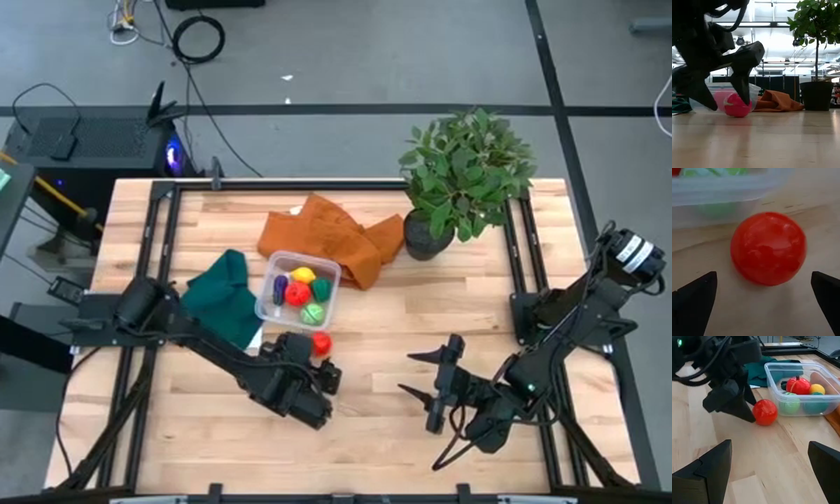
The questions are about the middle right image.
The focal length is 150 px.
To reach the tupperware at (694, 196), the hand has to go left.
